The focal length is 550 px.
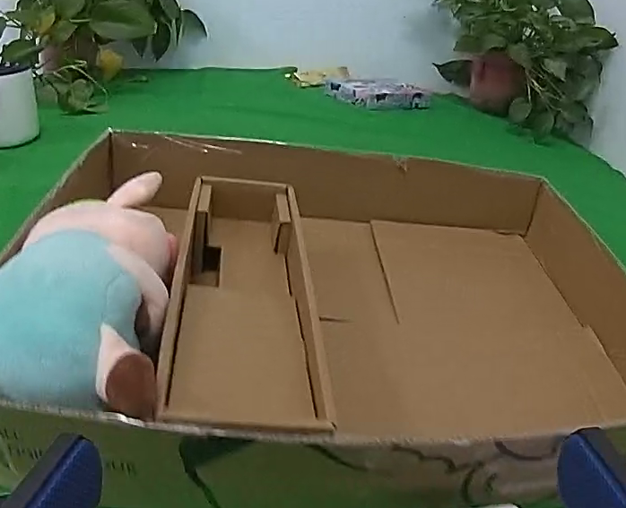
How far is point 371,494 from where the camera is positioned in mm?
257

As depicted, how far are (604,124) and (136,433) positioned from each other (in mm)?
1168

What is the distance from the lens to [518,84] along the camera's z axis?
1.194 metres

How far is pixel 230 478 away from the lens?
24.6 cm

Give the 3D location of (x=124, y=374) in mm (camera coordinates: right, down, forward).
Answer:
(-89, 56, 248)

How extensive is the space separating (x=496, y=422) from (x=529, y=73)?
1000mm

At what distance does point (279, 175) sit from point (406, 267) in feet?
0.518

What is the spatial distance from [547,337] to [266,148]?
31.6cm

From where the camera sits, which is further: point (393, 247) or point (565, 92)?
point (565, 92)

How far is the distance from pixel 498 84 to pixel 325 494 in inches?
46.65

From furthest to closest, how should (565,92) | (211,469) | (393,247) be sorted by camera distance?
(565,92) → (393,247) → (211,469)

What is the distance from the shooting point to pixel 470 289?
481 mm

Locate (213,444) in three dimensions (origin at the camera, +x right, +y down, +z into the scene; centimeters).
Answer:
(-4.5, 8.5, 23.5)

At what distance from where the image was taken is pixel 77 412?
0.225m

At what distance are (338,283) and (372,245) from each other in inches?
3.16

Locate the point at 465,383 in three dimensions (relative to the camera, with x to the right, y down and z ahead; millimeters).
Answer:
(107, 91, 375)

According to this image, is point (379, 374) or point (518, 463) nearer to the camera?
point (518, 463)

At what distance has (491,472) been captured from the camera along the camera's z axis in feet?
0.833

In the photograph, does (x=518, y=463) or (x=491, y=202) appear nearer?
(x=518, y=463)

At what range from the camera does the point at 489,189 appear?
557 mm

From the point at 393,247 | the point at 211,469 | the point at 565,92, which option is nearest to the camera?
the point at 211,469

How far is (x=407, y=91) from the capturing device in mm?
1194

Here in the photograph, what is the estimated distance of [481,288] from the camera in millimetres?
486
